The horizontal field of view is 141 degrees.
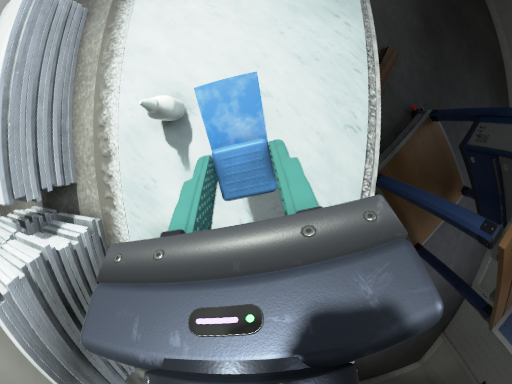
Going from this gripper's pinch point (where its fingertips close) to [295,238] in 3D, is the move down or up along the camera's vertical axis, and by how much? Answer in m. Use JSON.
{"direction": "down", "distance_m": 0.038}

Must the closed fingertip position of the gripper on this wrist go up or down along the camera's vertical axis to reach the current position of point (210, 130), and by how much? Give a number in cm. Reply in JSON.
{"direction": "up", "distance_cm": 2.2}

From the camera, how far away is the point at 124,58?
19.1 centimetres

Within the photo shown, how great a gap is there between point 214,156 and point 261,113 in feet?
0.152

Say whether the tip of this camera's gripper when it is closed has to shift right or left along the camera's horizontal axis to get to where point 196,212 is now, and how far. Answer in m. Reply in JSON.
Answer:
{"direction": "left", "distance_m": 0.019}

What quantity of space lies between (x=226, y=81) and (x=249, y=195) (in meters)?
0.088

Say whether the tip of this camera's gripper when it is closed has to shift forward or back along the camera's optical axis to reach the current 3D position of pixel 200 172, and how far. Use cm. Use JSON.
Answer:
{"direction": "back", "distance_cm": 2.3}

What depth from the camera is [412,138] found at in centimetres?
77.5

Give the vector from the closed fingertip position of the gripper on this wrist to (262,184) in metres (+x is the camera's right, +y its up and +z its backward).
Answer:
(0.015, -0.019, 0.003)

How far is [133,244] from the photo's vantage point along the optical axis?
0.070 m

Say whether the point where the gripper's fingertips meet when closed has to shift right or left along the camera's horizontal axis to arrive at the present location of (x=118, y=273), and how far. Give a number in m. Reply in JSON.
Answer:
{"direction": "left", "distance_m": 0.040}

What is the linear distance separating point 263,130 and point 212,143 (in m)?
0.039

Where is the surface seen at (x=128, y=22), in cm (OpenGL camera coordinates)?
(-17.3, 23.0, -17.7)

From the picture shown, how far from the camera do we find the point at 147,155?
0.224 meters

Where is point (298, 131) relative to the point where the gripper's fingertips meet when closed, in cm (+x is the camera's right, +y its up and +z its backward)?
(5.6, 4.1, -6.3)

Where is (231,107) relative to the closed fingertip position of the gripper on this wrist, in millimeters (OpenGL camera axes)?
(-8, 38, 6)

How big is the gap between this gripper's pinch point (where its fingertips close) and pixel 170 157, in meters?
0.116

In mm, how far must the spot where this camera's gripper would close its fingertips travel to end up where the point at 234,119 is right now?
30

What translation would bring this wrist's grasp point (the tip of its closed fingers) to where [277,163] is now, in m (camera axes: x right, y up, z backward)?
(0.022, -0.008, 0.033)

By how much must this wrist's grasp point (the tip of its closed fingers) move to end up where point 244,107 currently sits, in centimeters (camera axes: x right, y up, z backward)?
(0.2, 3.8, 0.7)
